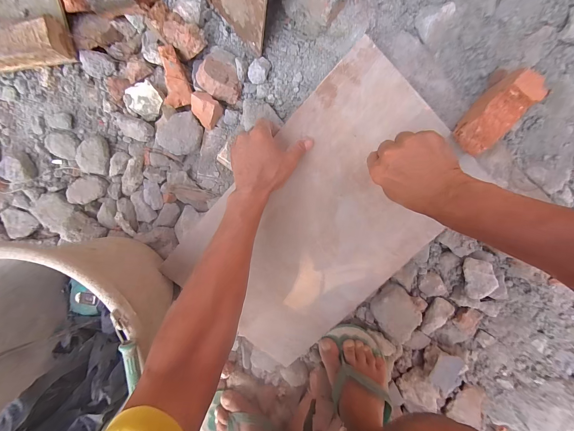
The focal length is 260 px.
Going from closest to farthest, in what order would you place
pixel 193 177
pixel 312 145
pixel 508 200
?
1. pixel 508 200
2. pixel 312 145
3. pixel 193 177

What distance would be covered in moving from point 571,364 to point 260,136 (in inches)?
26.36

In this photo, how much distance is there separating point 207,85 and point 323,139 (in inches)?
8.41

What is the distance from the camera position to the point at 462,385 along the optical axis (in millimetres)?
501

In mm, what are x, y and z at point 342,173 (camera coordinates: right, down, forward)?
(86, -65, 401)

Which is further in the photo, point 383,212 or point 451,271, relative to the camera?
point 451,271

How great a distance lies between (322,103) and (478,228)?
0.251 meters

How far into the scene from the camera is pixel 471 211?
249 millimetres

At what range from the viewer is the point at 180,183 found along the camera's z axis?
0.471 m

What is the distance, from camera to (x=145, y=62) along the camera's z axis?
1.470 ft

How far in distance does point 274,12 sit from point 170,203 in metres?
0.358

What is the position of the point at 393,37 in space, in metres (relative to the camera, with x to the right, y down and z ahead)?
(0.156, -0.262, 0.384)

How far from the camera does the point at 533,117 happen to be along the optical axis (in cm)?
40.6

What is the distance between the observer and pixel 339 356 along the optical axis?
46.9cm

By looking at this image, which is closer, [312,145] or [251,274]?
[312,145]

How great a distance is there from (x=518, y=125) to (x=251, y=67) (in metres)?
0.436

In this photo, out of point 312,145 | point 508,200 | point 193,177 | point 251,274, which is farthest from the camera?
point 193,177

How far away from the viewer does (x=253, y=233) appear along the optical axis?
31.4 cm

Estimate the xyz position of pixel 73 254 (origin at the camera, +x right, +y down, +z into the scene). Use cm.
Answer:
(-25.7, 4.6, 31.4)

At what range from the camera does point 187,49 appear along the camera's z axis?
41.9 centimetres

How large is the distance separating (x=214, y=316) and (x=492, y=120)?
41.6cm

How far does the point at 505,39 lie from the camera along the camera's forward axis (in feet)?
1.323

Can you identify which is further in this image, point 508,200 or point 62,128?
point 62,128
